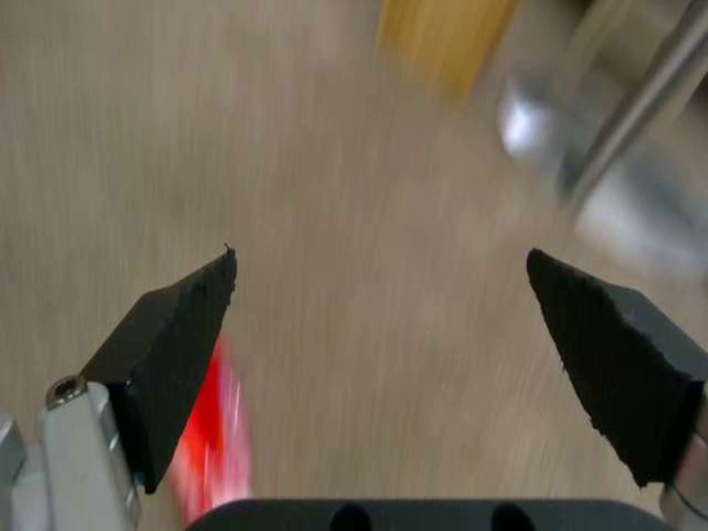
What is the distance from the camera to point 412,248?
539mm

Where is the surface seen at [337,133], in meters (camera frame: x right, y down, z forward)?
(-0.031, -0.169, 0.618)

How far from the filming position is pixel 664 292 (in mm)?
674

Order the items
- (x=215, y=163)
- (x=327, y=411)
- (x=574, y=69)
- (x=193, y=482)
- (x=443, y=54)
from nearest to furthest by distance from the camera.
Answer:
(x=193, y=482)
(x=327, y=411)
(x=215, y=163)
(x=443, y=54)
(x=574, y=69)

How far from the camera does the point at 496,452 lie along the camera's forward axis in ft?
1.382

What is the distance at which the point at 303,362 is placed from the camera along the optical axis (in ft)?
1.330

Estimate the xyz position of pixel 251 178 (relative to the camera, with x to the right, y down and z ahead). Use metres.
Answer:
(-0.148, -0.093, 0.513)

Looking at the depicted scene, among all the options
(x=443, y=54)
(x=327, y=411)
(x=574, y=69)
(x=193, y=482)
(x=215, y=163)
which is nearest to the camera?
(x=193, y=482)

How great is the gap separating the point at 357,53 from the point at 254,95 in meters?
0.274

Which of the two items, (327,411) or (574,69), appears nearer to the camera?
(327,411)

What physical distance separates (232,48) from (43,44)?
0.269m

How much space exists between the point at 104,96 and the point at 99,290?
251 millimetres

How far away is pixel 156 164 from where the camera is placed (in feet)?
1.558

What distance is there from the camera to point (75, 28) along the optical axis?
0.551 m

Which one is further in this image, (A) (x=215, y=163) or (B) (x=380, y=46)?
(B) (x=380, y=46)

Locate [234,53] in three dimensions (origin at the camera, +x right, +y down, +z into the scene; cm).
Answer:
(-21.7, -28.4, 64.0)

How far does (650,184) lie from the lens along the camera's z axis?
0.850 metres

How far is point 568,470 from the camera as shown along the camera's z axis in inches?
17.15

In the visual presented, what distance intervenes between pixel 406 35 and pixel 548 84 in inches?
17.27

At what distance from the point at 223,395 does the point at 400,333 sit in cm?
22.1

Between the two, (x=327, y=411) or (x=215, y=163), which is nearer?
(x=327, y=411)

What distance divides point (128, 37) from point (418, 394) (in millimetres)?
612

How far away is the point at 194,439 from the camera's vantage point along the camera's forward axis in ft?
1.012
